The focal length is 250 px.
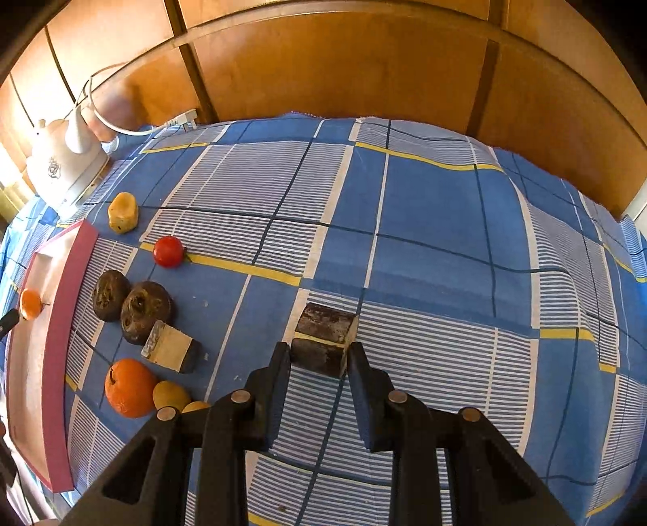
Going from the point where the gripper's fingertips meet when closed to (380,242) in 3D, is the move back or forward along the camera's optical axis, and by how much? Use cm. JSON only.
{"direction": "forward", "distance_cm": 3.9}

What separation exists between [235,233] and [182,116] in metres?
0.277

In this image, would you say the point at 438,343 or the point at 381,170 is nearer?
the point at 438,343

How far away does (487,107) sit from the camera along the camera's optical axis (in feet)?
0.631

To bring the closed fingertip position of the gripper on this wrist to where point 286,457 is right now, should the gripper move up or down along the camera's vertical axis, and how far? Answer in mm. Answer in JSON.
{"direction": "down", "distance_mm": 60}

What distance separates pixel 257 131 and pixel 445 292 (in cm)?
26.6

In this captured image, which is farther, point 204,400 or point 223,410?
point 204,400

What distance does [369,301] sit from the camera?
151mm

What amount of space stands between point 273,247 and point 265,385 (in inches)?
4.38

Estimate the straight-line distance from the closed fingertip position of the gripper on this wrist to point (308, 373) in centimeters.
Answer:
1.8

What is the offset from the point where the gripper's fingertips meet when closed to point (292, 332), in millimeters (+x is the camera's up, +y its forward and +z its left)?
(7, 18, 17)

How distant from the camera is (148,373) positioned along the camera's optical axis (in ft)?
0.398

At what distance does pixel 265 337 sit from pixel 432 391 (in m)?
0.105

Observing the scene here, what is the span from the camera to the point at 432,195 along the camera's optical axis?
0.609ft

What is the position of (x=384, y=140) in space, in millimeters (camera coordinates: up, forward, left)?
(148, 222, -69)

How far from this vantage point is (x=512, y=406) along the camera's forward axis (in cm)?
10.8

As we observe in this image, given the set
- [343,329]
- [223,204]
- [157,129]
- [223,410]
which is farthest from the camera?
[157,129]

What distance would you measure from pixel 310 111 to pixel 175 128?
0.759 ft

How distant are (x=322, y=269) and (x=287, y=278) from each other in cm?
2.4

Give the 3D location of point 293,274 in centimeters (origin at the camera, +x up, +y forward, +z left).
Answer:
(0.5, 16.4, 1.7)

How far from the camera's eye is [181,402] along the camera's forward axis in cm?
11.7

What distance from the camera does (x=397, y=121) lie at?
0.240 metres

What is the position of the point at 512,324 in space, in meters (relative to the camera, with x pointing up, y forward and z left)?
(-0.029, 0.132, -0.134)

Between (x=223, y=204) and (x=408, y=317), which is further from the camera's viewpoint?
(x=223, y=204)

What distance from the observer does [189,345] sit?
128mm

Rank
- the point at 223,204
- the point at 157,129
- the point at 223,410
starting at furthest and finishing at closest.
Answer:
the point at 157,129, the point at 223,204, the point at 223,410

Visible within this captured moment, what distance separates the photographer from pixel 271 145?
235 millimetres
